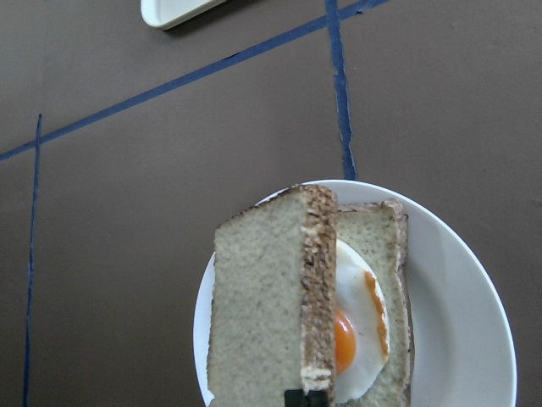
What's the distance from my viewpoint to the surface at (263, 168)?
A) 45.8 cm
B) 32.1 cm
B)
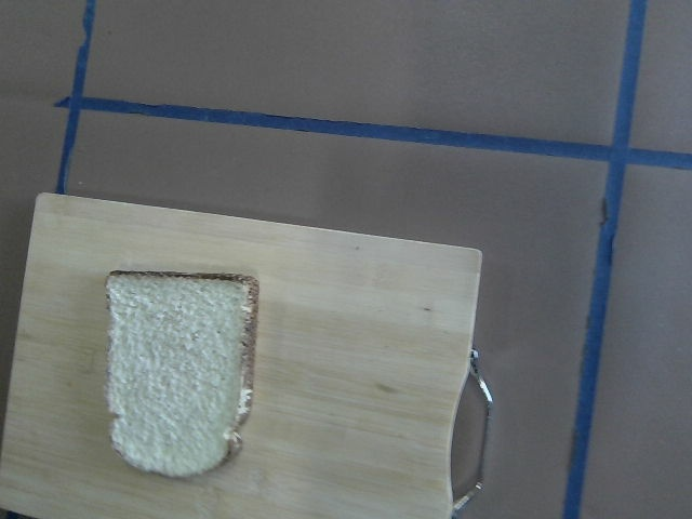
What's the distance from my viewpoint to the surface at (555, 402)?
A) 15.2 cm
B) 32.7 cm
B)
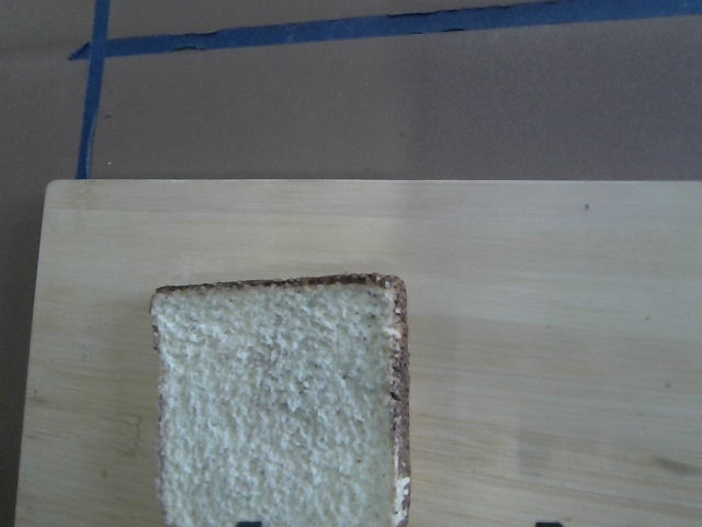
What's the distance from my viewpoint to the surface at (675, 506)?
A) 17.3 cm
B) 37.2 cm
A)
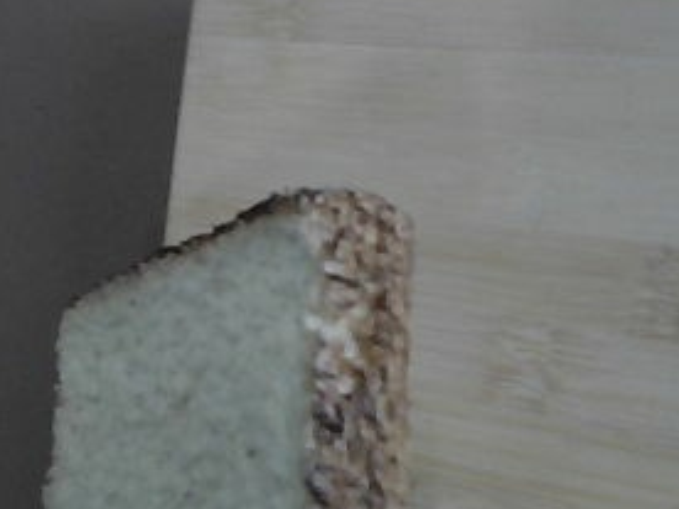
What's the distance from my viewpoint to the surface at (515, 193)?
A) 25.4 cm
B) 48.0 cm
A)
